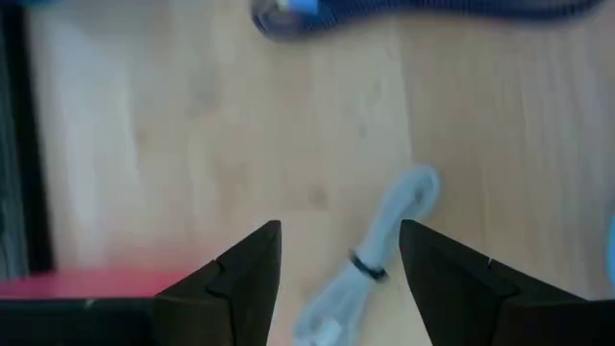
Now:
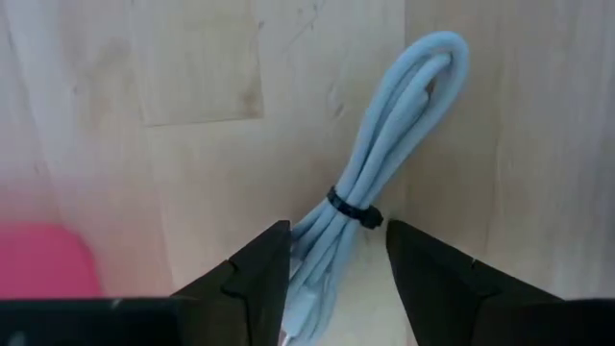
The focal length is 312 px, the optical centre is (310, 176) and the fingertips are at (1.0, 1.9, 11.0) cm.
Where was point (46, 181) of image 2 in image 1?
[193, 242]
